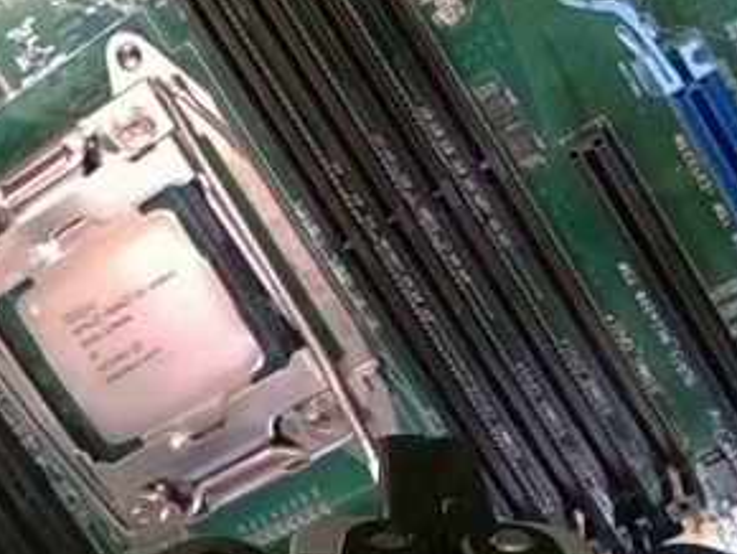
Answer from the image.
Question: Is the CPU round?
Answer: No, the CPU is square-shaped with rounded corners.

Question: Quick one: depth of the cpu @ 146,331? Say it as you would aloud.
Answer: Twenty-one centimetres.

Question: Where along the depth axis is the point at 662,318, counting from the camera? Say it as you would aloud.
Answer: Nineteen centimetres.

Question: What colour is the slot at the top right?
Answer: The slot at the top right is blue.

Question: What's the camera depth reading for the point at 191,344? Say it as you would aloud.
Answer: Twenty-one centimetres.

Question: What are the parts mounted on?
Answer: A green circuit board

